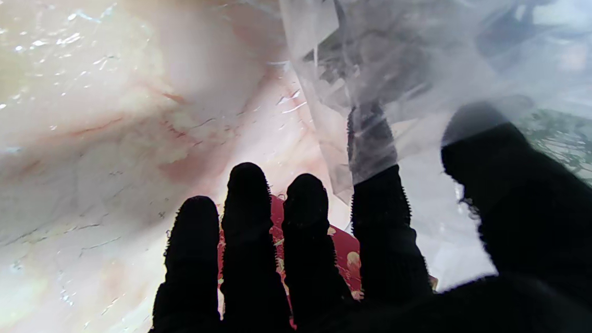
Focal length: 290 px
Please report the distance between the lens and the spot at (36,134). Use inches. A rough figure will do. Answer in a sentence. The depth at the spot at (36,134) is 5 in.
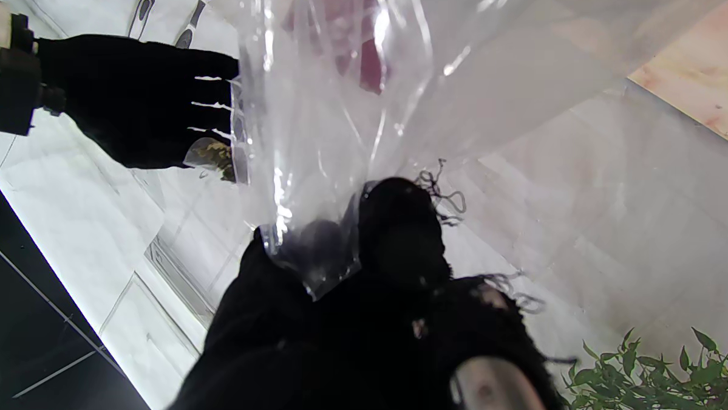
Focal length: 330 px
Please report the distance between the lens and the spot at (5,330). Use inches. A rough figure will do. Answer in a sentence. The depth at the spot at (5,330) is 62 in.
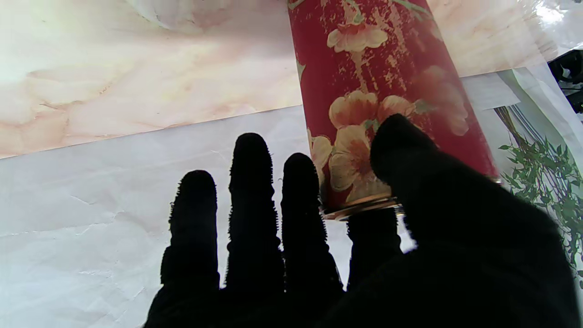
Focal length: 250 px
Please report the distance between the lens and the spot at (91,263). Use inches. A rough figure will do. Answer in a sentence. The depth at the spot at (91,263) is 10 in.
